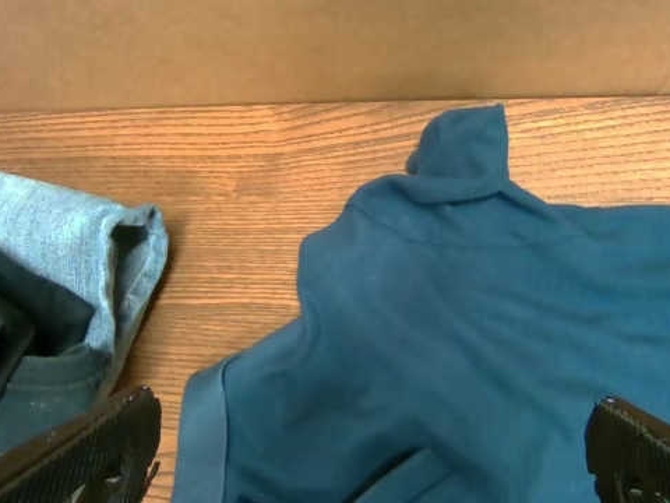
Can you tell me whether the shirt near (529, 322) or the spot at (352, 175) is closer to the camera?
The shirt near (529, 322).
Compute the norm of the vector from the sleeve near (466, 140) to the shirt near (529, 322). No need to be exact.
13 centimeters.
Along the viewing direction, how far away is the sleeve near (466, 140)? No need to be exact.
30 centimeters.
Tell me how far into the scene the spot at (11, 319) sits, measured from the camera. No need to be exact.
23 centimeters.
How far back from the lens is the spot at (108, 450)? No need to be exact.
8 centimeters.
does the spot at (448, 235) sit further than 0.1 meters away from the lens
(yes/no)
Yes.
